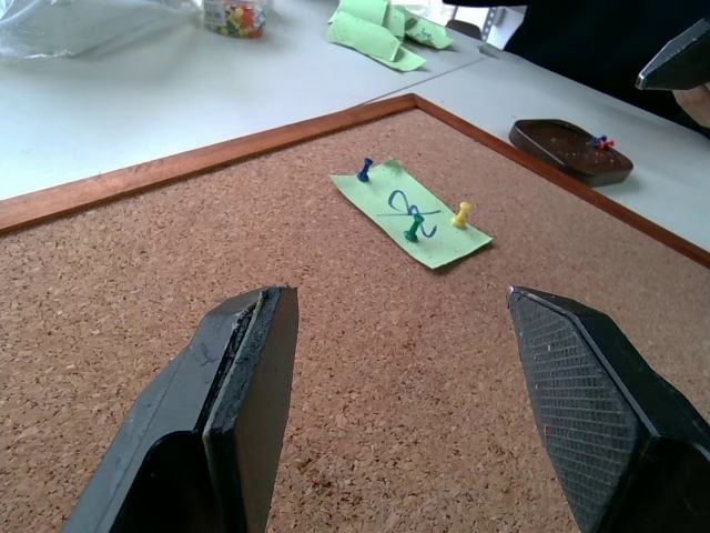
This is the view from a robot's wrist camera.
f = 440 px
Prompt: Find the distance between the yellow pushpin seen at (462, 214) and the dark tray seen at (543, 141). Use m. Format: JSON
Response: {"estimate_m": 0.148}

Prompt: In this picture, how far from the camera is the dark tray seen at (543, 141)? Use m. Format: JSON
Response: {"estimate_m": 0.337}

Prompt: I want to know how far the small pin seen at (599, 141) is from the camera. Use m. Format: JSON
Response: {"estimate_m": 0.370}

